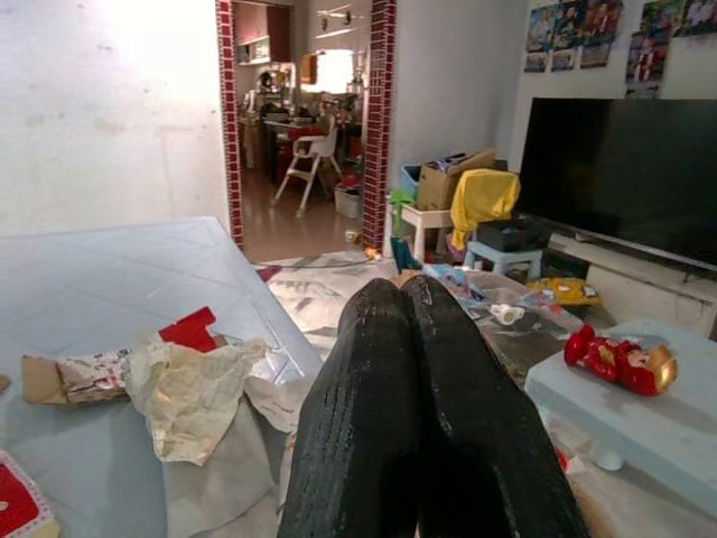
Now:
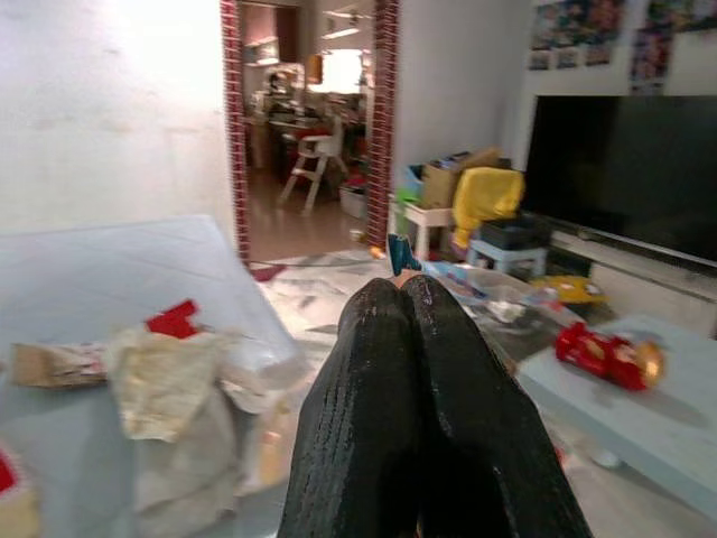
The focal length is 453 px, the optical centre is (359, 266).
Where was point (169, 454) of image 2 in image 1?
[200, 478]
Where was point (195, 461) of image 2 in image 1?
[228, 485]
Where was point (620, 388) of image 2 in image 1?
[631, 393]
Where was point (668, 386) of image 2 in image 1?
[678, 391]
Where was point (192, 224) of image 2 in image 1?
[195, 227]
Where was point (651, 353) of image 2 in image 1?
[663, 358]
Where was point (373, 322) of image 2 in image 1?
on the gripper
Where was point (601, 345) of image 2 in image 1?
[611, 350]
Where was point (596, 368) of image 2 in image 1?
[607, 373]
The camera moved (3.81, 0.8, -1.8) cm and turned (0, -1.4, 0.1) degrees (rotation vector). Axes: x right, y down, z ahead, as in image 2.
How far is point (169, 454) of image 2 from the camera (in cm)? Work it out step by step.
In image 1: (200, 478)
Lens distortion: small
Corrected for the turn = (200, 478) rotated by (0, 1.4, -0.1) degrees = (213, 477)
Disparity in x = 213 - 169 = 44 px
Pixels from centre = 213 - 359 = -146 px
Depth = (focal length * move right - pixels from centre * move ahead) / disparity = (453 * 3.81 - (-146) * (-1.8)) / 44 = (1725.93 - 262.8) / 44 = 1463.13 / 44 = 33.3 cm
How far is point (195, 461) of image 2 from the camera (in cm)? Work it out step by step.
In image 1: (228, 485)
Lens distortion: small
Corrected for the turn = (228, 485) rotated by (0, 1.4, -0.1) degrees = (240, 484)
Disparity in x = 240 - 195 = 45 px
Pixels from centre = 240 - 359 = -119 px
Depth = (focal length * move right - pixels from centre * move ahead) / disparity = (453 * 3.81 - (-119) * (-1.8)) / 45 = (1725.93 - 214.2) / 45 = 1511.73 / 45 = 33.6 cm
